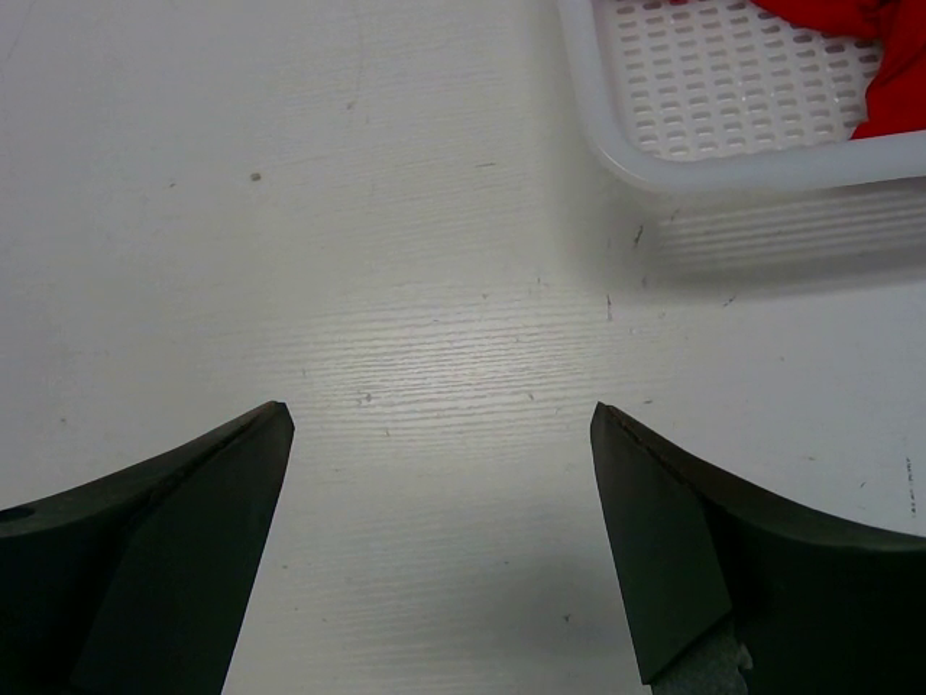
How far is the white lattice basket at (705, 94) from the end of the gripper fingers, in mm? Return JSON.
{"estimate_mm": 284}
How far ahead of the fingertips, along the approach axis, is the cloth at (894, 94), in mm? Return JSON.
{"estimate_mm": 208}
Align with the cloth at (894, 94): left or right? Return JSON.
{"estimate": "right"}
